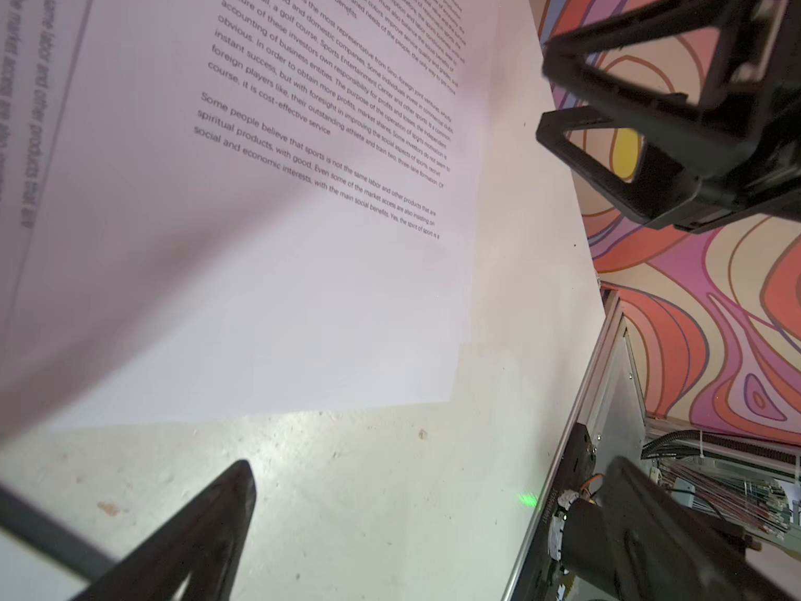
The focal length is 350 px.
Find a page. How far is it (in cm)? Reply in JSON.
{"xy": [249, 264], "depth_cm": 14.9}
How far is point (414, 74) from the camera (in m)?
0.22
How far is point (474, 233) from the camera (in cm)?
26.4
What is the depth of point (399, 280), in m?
0.21
